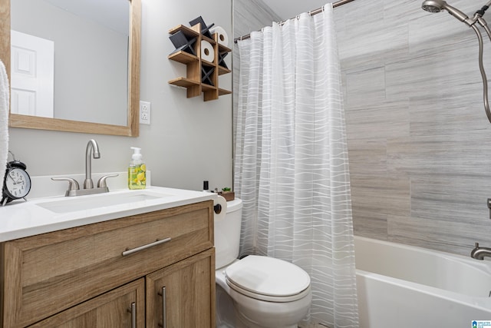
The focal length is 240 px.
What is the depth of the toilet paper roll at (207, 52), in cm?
150.7
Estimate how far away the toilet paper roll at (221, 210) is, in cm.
107.9
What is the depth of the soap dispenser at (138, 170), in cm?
116.6
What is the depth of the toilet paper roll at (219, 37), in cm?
160.7
